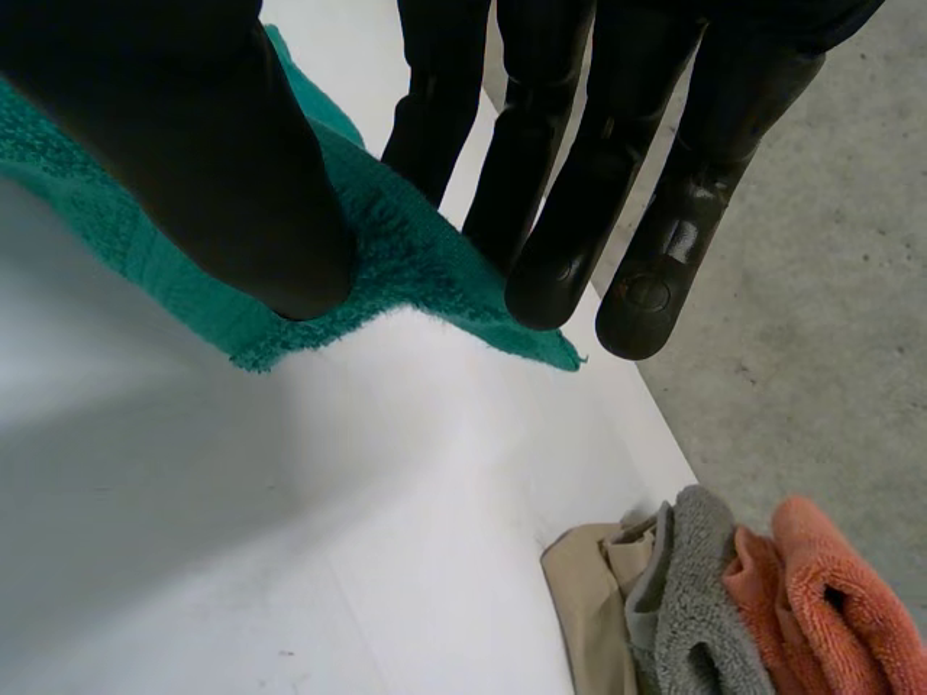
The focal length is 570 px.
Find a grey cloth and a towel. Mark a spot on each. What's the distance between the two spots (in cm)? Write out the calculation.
Grey cloth: at (645, 600), depth ≈ 32.1 cm
Towel: at (861, 630), depth ≈ 24.3 cm
Offset across the image ≈ 7.1 cm
Depth offset = 32.1 - 24.3 = 7.8 cm
Straight-line distance = √(offset across the image² + depth offset²) = √(7.1² + 7.8²) = 10.5 cm
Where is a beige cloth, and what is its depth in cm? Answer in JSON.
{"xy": [587, 590], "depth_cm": 34.0}
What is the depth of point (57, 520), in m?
0.173
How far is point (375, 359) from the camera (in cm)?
32.2
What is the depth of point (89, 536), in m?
0.178
